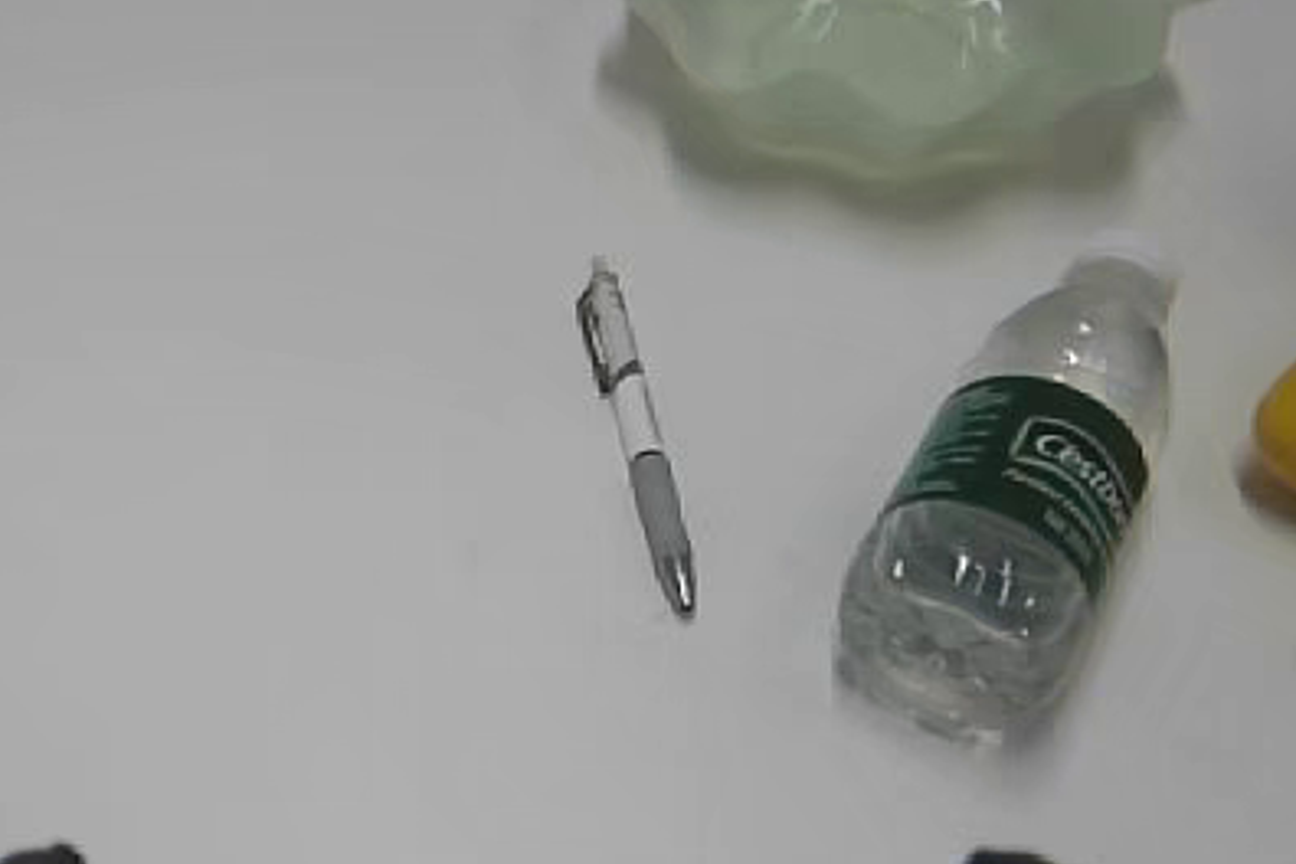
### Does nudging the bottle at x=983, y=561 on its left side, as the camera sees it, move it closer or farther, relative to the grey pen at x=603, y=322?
farther

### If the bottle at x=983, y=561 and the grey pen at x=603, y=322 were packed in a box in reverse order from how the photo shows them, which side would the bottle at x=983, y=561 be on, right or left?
left

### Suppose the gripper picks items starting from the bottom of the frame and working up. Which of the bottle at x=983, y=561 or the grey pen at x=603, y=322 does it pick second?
the grey pen

